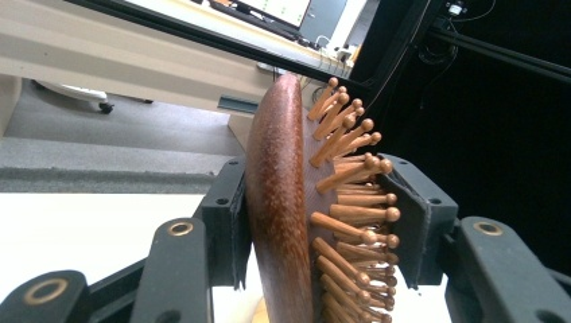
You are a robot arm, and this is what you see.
(1) Depth-wise, the spot at pixel (451,39) or the spot at pixel (446,238): which comes first?
Solution: the spot at pixel (446,238)
(2) how far away is the spot at pixel (88,238) from the camera in this shot
Solution: 27.2 centimeters
(3) The spot at pixel (232,265) is less than 10 centimeters from camera, true? Write 1 for yes and 0 for no.
Solution: 1
(4) Estimate the distance that separates the spot at pixel (451,39) and the spot at pixel (411,308).
Solution: 116.6 centimeters
(5) From this vantage point, how far off is the spot at pixel (411,308)?
Solution: 34.8 centimeters
(6) For this image, determine the depth of the spot at pixel (22,144).
Solution: 117.3 centimeters
(7) Let me know the depth of the spot at pixel (399,28).
Solution: 121.1 centimeters
